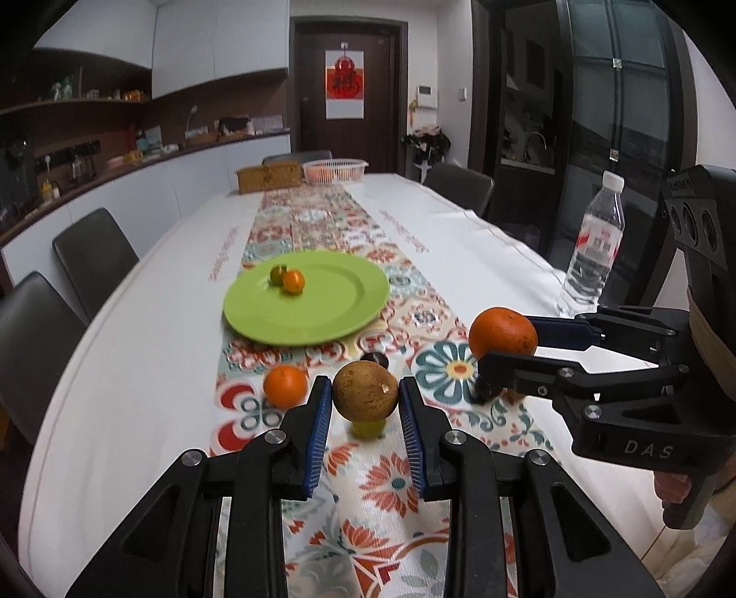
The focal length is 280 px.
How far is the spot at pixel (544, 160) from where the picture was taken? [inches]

88.6 in

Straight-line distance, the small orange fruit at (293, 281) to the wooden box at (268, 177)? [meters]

0.790 m

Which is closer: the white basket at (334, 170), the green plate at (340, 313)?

the green plate

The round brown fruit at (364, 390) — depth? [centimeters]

10.8 cm

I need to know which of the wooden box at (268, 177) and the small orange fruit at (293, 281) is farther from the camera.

the wooden box

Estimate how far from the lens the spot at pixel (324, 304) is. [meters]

0.353 m

